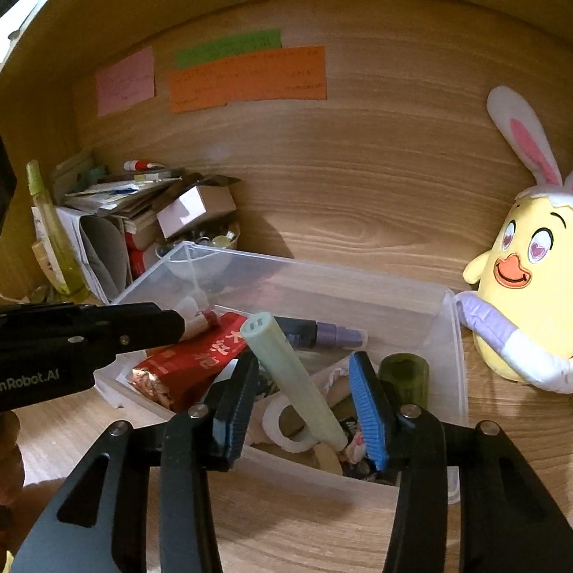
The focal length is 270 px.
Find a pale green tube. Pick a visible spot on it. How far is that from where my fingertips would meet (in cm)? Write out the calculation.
Where the fingertips would meet: at (303, 368), depth ≈ 12.9 cm
Pale green tube: at (261, 331), depth ≈ 10.7 cm
Ahead = object depth - fingertip depth = 10.7 - 12.9 = -2.2 cm
Right of the fingertips ≈ -1.7 cm
Down from the fingertips ≈ -2.1 cm
Distance = √(ahead² + right² + down²) = √((-2.2)² + (-1.7)² + (-2.1)²) = 3.5 cm
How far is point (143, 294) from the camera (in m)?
0.21
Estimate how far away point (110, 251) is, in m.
0.27
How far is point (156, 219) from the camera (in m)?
0.30
